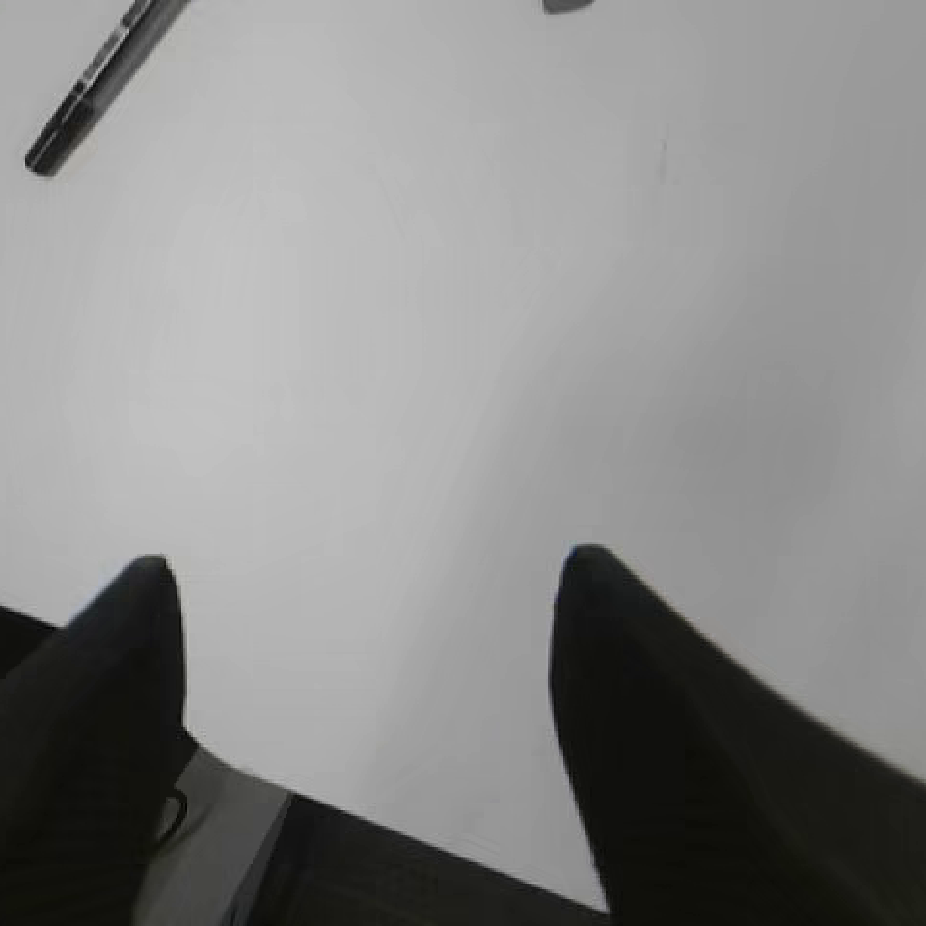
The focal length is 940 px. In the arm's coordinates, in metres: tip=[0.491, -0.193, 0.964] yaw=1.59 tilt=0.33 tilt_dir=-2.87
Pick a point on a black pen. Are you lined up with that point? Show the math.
Black pen: pixel (112, 76)
Where the gripper would land: (407, 447)
Offset right in the picture ≈ -0.091 m
Offset up in the picture ≈ 0.115 m
Picture right, in the arm's axes = (cos(yaw), sin(yaw)) = (cos(1.59), sin(1.59)) = (-0.019, 1.000)
Picture up, in the arm's axes = (-sin(yaw), cos(yaw)) = (-1.000, -0.019)
Move = offset right · picture right + offset up · picture up = -0.091 · (-0.019, 1.000) + 0.115 · (-1.000, -0.019) = (-0.113, -0.093) m
New position = tip + move = (0.491, -0.193) + (-0.113, -0.093) = (0.378, -0.286) m
Length of the move = √((-0.113)² + (-0.093)²) = 0.146 m
Lined up (within 0.02 m)? 0.146 ≥ 0.02, so no
